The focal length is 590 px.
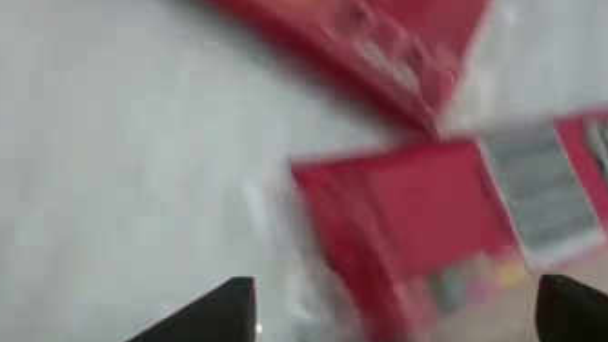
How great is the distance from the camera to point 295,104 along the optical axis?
151 mm

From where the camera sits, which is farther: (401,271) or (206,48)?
(206,48)

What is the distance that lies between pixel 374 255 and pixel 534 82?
0.093m

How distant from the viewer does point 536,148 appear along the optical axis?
0.502 ft

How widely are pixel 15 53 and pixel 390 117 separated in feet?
0.292

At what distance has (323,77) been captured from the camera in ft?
0.506

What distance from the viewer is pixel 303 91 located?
15.2 cm

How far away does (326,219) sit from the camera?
132 millimetres

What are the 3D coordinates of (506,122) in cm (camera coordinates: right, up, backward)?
(6.0, 1.4, -17.3)

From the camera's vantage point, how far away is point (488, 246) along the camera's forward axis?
137 millimetres

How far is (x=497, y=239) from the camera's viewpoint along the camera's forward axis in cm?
13.8

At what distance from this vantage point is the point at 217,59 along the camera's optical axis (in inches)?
5.83

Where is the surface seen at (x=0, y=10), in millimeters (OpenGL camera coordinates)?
(-66, 35, -134)

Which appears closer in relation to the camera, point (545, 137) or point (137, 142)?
point (137, 142)

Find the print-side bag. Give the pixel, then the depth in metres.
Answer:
(537, 248), 0.142 metres

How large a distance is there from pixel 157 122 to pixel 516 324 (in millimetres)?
95

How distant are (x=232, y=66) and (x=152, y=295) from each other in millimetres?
59

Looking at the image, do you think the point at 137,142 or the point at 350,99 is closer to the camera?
the point at 137,142
